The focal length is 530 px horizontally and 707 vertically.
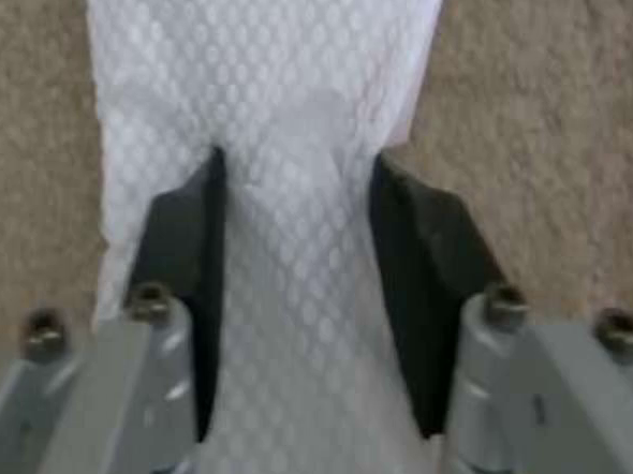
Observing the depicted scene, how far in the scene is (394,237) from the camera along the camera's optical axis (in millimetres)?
109

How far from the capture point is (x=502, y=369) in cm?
8.3

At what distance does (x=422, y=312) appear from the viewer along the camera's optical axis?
9.7cm

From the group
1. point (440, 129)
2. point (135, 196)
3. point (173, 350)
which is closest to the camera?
point (173, 350)

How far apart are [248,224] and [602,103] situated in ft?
0.34

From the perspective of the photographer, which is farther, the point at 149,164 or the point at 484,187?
the point at 484,187

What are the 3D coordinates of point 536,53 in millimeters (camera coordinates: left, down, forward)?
(-61, -39, 151)

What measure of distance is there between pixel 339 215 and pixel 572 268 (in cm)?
6.7

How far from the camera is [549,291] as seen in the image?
14.4cm

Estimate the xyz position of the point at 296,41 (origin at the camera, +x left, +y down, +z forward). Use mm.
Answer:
(5, -34, 119)

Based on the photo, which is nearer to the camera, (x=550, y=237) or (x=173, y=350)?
(x=173, y=350)

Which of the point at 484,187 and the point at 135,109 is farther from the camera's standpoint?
the point at 484,187

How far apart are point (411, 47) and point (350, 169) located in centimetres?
2.7

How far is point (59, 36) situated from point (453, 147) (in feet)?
0.34

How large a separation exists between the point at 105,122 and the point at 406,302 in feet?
0.23

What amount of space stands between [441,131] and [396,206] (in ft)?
0.14

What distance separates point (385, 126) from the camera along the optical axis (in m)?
0.13

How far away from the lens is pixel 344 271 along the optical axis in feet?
0.39

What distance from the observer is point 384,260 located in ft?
0.37

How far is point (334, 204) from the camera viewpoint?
121mm

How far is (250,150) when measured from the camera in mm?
118

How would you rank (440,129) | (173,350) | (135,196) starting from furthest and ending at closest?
(440,129)
(135,196)
(173,350)

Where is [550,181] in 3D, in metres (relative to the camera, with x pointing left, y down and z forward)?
(-0.062, -0.011, 0.148)
